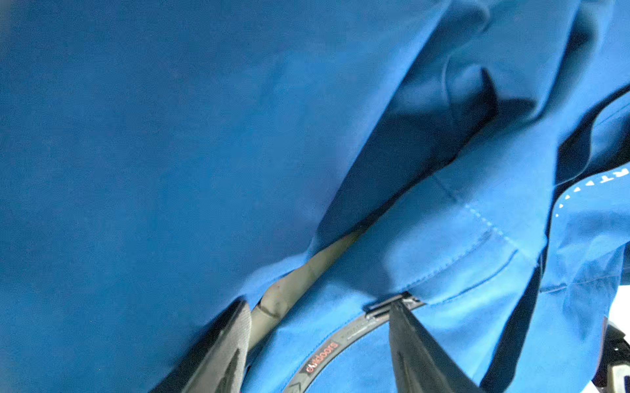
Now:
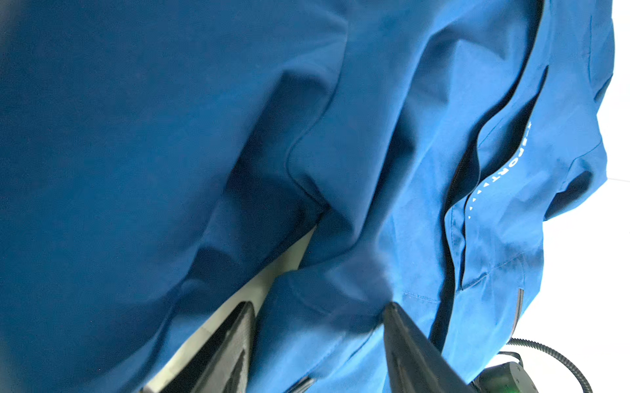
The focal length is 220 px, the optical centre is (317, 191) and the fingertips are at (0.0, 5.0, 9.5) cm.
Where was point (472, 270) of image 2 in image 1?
[553, 275]
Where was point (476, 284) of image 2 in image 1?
[556, 291]
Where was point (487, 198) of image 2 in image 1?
[583, 201]
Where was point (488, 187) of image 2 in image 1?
[590, 187]
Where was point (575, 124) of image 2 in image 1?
out of view
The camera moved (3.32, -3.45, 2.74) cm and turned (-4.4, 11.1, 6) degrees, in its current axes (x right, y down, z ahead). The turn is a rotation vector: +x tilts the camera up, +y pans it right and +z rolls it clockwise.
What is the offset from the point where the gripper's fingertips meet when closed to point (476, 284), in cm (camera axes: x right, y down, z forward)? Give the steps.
Same point in image 1: (556, 291)
Lens distortion: small
Corrected for the turn = (556, 291) rotated by (4.4, -11.1, -6) degrees = (480, 239)
Shift in y = 239 − 284 = -45 px
Pixels from centre = 239 − 191 = 48 px
Depth = (focal length × move down − pixels from centre × move ahead) / shift = (220 × (-3.45) − 48 × 2.74) / (-45) = (-759 − 131.52) / (-45) = -890.52 / (-45) = 19.8 cm
Right of the camera ≈ 14.3 cm
Down from the camera ≈ 7.9 cm
Offset = (right, down, depth) − fingertips = (14.3, 7.9, 19.8) − (0.0, 5.0, 9.5) = (14.3, 2.9, 10.3) cm
Would closing now pinch that exact spot? no
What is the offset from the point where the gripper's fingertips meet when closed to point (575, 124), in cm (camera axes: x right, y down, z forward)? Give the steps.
Same point in image 1: out of view, so can't triangulate
Depth ≈ 18.4 cm
Right of the camera ≈ 21.6 cm
Down from the camera ≈ -5.2 cm
Offset = (right, down, depth) − fingertips = (21.6, -5.2, 18.4) − (0.0, 5.0, 9.5) = (21.6, -10.2, 8.9) cm
Would closing now pinch that exact spot? no
